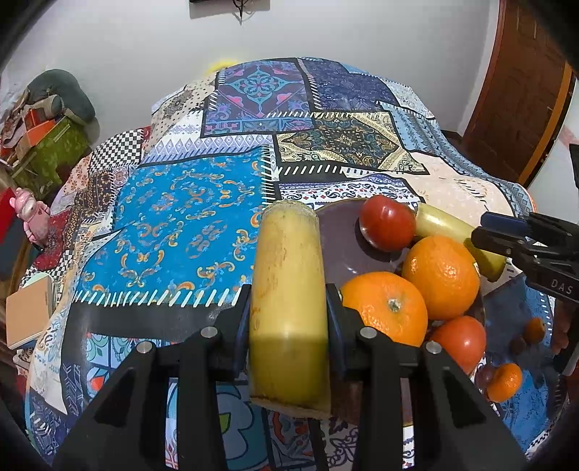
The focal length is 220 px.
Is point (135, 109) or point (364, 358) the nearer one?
point (364, 358)

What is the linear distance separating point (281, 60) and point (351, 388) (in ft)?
2.10

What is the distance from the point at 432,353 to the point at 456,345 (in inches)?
2.75

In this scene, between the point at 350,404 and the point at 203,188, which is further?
the point at 203,188

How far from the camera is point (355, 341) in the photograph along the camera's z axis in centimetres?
7.4

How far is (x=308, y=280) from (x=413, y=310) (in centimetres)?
6.7

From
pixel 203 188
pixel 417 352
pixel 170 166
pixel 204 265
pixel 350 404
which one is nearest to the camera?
pixel 417 352

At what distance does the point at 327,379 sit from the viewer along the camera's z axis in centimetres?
7.8

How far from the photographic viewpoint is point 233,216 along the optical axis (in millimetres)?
201

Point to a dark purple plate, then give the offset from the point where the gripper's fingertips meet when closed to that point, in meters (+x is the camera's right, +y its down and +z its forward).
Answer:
(340, 236), offset (0.042, -0.033, 0.052)

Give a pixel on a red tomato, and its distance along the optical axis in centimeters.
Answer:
(389,223), 15.6 centimeters

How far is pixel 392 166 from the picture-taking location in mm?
300

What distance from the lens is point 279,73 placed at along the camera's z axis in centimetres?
39.1

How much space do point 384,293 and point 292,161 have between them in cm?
21.2

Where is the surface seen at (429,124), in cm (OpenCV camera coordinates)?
(34.1, -26.9, 42.1)

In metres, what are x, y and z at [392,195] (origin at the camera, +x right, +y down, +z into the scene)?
(0.118, -0.044, 0.235)

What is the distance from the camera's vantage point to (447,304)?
0.11 m

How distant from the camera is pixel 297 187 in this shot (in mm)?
240

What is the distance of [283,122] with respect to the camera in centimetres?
36.1
